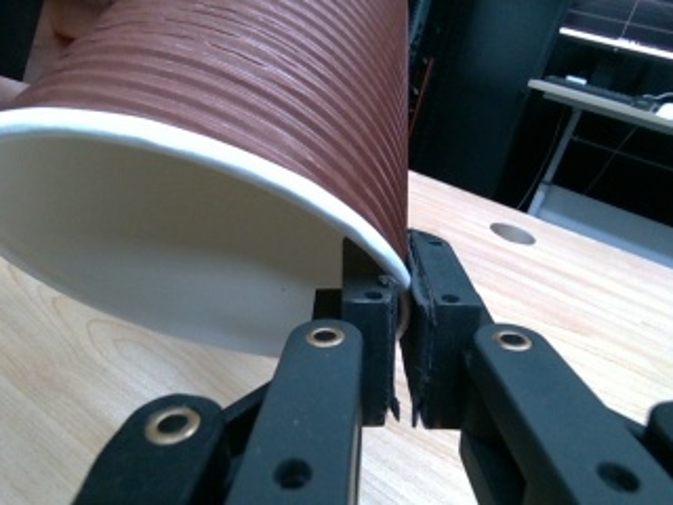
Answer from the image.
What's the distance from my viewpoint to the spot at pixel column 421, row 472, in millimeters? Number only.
201
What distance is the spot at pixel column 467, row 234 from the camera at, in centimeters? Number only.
45.9
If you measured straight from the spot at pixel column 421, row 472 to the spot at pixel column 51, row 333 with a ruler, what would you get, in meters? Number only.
0.192
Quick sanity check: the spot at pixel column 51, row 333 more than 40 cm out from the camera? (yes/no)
no
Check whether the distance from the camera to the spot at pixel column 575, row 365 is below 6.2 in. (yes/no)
no
